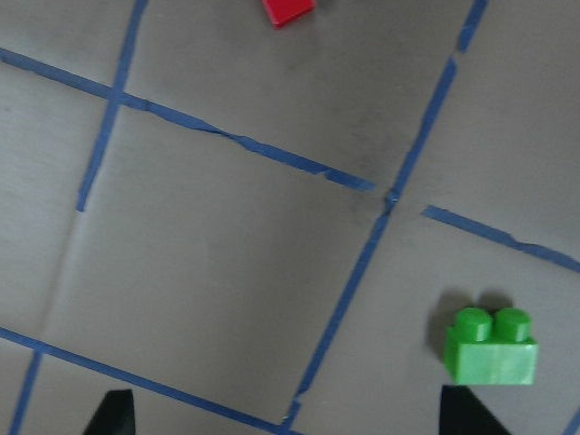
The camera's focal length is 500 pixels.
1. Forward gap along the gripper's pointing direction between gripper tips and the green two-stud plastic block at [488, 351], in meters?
0.236 m
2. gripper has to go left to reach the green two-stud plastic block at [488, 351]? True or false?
False
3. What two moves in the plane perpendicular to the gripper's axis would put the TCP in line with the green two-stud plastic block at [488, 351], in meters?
0.179 m right, 0.072 m down
